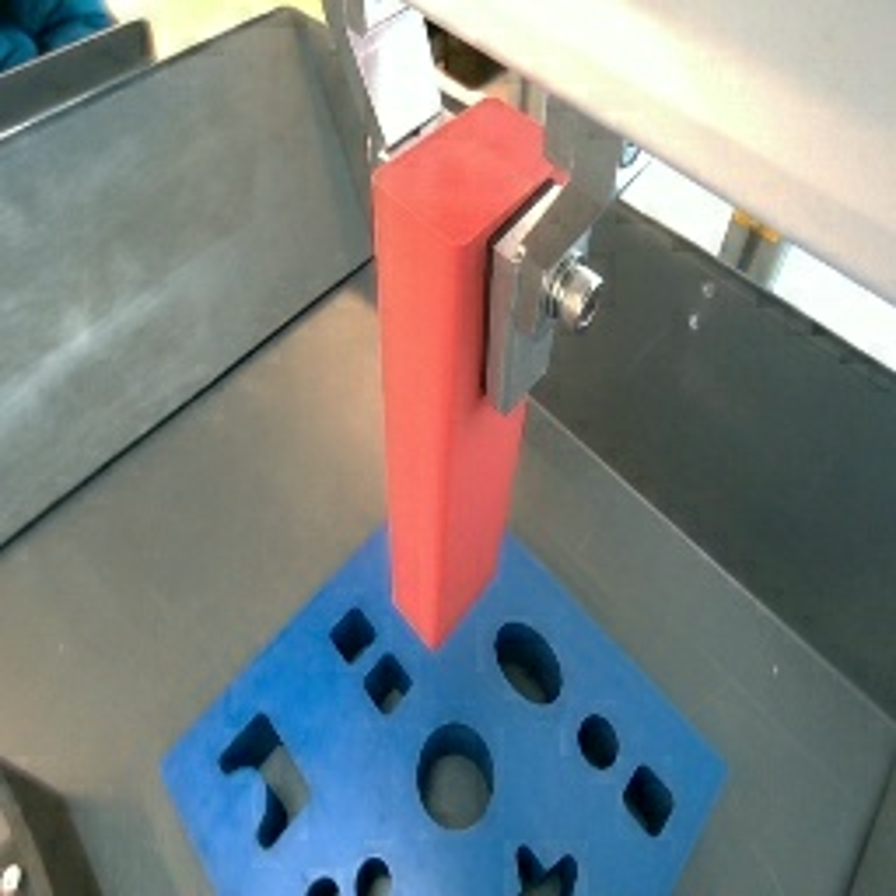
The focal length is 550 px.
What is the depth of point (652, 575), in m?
0.411
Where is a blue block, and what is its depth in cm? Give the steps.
Pixel: (554, 754)
Opposite edges: (208, 713), (677, 713)
Size in the image = 677 - 208 = 469 px
Actual size: about 27.4 cm
Distance = focal length * actual size / size in the image = 550 * 27.4 / 469 = 32.1 cm
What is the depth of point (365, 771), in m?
0.303
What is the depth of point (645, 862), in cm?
27.9
